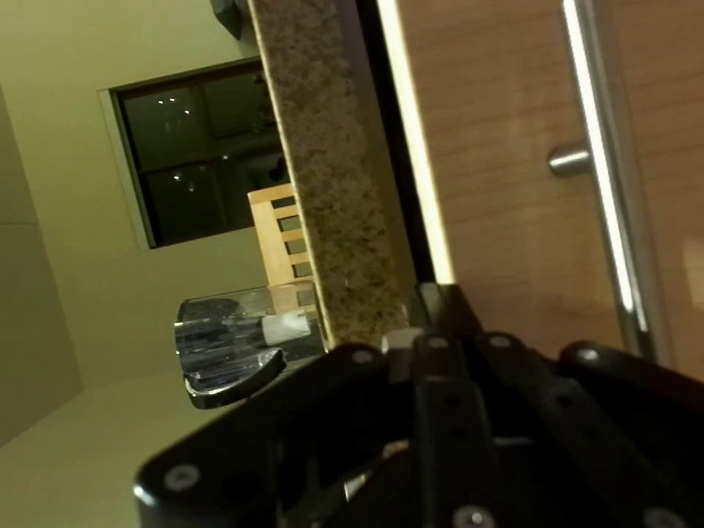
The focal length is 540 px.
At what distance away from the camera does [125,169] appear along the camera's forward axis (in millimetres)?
4066

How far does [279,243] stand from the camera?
1.37 metres

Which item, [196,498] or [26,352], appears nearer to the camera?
[196,498]

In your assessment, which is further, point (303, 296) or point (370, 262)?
point (303, 296)

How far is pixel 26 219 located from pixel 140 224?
2.515 feet

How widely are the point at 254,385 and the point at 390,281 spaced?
58.7 centimetres

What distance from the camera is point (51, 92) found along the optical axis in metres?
3.88

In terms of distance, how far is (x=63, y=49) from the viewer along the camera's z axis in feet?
12.68

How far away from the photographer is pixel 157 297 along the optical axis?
425.3 centimetres

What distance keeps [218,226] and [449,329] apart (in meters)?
4.38

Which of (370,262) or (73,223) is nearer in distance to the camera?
(370,262)

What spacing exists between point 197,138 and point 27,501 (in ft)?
8.94

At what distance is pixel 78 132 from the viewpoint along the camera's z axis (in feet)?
12.99

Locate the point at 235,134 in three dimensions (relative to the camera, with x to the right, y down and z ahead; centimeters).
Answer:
(-93.1, -103.7, 429.7)

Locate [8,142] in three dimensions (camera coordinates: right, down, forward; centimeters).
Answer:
(-241.6, -85.4, 375.1)

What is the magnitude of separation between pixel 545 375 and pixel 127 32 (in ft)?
14.87

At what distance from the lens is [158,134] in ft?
13.68

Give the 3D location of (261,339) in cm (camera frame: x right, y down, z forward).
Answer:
(-14.4, 12.1, 85.4)

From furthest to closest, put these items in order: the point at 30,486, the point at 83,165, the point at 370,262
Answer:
the point at 83,165 > the point at 30,486 > the point at 370,262

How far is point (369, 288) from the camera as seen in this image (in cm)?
25.8

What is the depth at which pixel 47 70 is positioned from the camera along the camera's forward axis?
385.7cm

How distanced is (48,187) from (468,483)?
4.54 m

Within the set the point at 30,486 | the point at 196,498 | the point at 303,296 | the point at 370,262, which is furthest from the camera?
the point at 30,486
